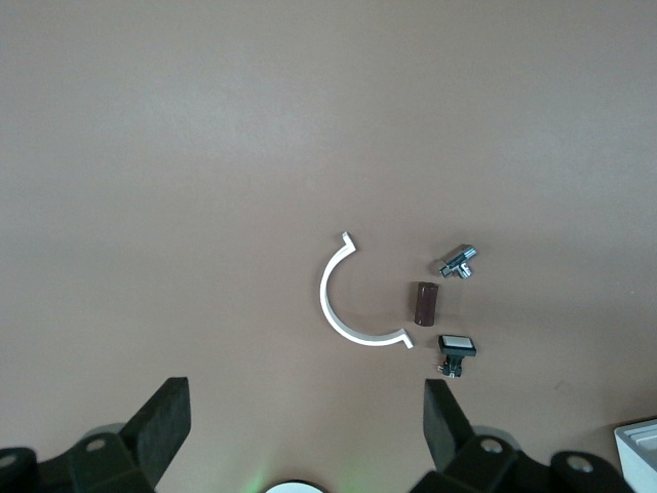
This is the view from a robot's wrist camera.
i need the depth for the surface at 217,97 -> 57.1 cm
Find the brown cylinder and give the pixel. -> 426,302
